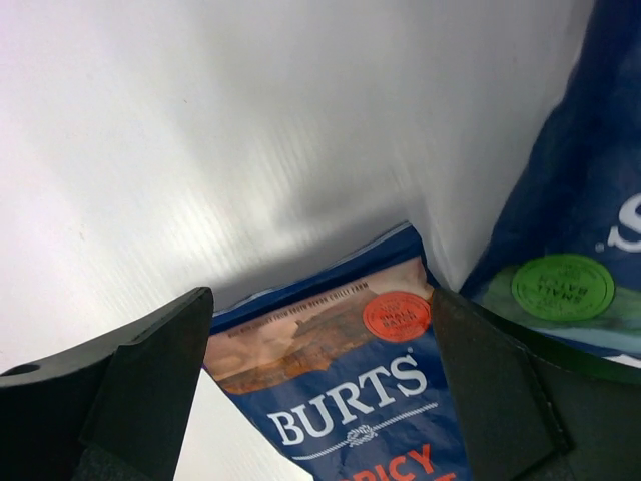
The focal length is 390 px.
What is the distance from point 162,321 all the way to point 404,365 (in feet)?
0.368

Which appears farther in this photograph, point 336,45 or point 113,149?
point 113,149

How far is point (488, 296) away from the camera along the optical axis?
0.150 meters

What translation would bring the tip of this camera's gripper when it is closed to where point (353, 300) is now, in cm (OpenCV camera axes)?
(1.4, 0.5, 2.3)

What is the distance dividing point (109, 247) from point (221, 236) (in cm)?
7.1

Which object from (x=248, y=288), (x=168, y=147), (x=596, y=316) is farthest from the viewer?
(x=248, y=288)

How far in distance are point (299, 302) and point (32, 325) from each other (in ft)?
0.677

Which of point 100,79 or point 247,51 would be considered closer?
point 247,51

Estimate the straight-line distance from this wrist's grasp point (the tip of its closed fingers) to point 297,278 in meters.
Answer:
0.036

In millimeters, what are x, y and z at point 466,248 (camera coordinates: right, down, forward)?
(56, 1, 156)

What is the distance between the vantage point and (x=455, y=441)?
18.1 cm

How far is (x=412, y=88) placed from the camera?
0.450 feet

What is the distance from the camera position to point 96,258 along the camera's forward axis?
8.54 inches

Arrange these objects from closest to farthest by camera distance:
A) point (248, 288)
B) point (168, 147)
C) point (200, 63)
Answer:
point (200, 63) < point (168, 147) < point (248, 288)

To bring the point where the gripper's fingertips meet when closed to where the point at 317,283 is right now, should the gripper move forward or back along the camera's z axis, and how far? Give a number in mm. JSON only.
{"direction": "forward", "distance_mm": 26}

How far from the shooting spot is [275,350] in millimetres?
186

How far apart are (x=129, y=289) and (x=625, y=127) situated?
0.231m

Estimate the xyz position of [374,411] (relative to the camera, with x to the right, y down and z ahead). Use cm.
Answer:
(2.3, 7.9, 18.5)

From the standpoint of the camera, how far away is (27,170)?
203 millimetres

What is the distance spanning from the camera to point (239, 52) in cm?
14.8

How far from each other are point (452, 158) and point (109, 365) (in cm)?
12.4

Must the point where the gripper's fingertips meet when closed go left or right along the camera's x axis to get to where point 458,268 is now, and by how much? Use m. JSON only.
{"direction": "right", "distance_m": 0.056}

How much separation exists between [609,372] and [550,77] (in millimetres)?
97

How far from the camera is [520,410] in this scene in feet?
0.270

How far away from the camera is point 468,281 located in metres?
0.159

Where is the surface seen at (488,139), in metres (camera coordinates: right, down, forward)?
(0.058, -0.037, 0.137)

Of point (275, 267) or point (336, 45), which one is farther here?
point (275, 267)
